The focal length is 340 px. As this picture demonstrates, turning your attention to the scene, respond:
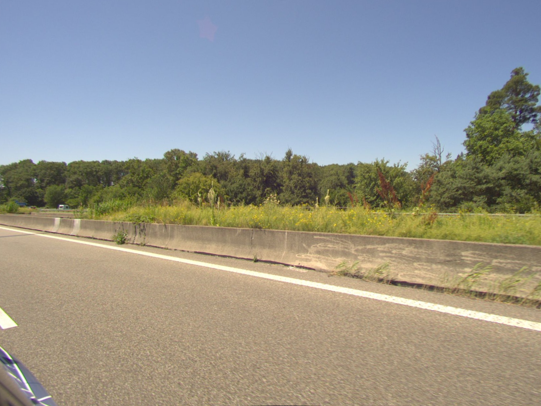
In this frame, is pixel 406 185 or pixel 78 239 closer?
pixel 78 239

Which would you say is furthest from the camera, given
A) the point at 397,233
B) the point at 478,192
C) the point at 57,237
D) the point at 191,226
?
the point at 478,192

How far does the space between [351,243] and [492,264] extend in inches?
98.0

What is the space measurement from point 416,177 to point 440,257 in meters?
49.7

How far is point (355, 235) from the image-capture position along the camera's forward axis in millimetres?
6801

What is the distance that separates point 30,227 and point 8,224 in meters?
6.85

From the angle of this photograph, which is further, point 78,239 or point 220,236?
point 78,239

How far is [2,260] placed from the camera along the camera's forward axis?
9.54 meters

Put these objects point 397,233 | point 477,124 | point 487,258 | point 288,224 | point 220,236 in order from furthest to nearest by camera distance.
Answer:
1. point 477,124
2. point 220,236
3. point 288,224
4. point 397,233
5. point 487,258

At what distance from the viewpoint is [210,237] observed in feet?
32.5

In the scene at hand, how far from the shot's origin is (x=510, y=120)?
4098 cm

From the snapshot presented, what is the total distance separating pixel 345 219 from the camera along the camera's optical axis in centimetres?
756

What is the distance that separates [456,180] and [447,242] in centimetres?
3597

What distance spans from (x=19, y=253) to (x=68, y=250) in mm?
1296

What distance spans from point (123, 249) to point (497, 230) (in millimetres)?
10558

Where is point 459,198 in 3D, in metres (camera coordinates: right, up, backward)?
(21.07, 0.50, -36.72)

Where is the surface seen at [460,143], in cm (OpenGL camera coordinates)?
(2627, 803, -4563)

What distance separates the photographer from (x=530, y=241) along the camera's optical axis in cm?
507

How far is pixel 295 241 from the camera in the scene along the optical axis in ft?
25.6

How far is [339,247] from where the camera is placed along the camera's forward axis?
7.06 metres

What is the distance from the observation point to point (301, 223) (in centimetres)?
800

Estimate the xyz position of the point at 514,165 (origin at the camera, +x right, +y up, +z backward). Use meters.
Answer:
(24.50, 3.62, -32.81)

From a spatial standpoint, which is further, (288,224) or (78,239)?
(78,239)
